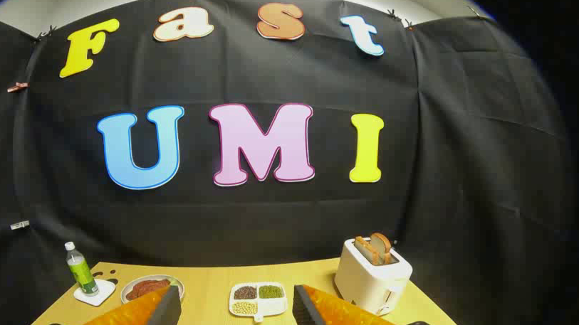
[request] For this image, determine the depth of the spot at <325, 305>. I need it in cm. Reply in plain English.
[reply] I'd say 10.5 centimeters.
[request] how far between the spot at <179, 143> and the spot at <62, 302>
I need it in cm. Reply in plain English.
[reply] Roughly 74.0 centimeters.
[request] Which has the lower depth value, the spot at <255, 29> or the spot at <123, 285>? Reply in plain English.
[reply] Should be the spot at <123, 285>.
